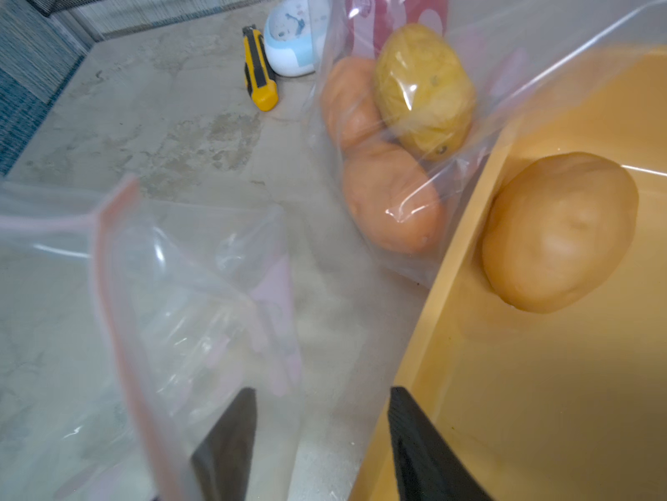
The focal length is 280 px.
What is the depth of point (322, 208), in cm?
26.1
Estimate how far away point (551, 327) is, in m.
0.180
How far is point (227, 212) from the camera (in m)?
0.290
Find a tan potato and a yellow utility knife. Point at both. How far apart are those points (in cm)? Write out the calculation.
Tan potato: at (558, 234), depth ≈ 14.7 cm
Yellow utility knife: at (258, 74), depth ≈ 34.0 cm
Gap in the image plane ≈ 27.6 cm
Depth gap = 34.0 - 14.7 = 19.3 cm
Total distance = √(gap in the image plane² + depth gap²) = √(27.6² + 19.3²) = 33.7 cm
